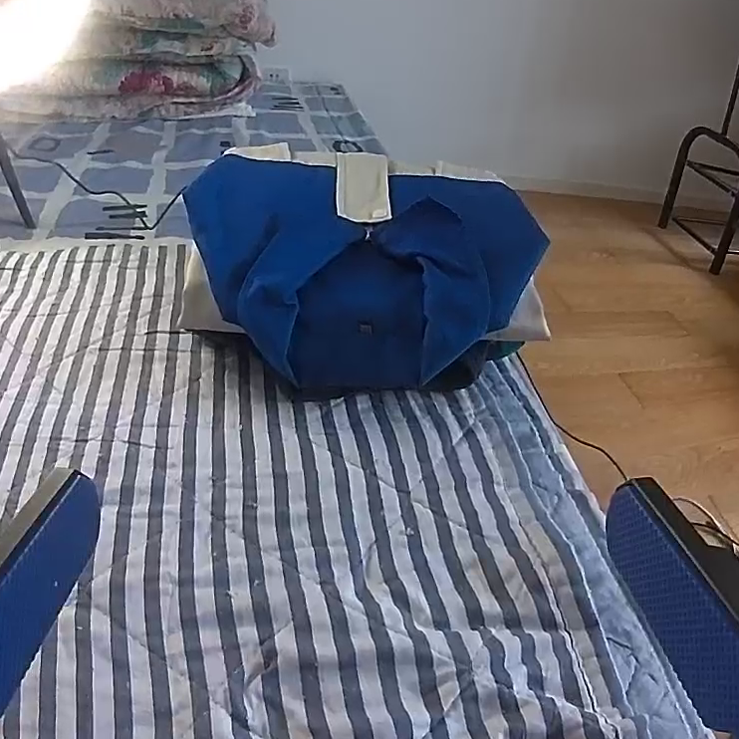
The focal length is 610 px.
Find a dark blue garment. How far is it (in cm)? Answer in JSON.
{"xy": [346, 306], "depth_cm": 47.4}
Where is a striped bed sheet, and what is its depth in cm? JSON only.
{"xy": [369, 598], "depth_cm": 34.1}
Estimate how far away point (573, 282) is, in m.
1.437
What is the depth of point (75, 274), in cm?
63.3
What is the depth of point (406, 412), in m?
0.495
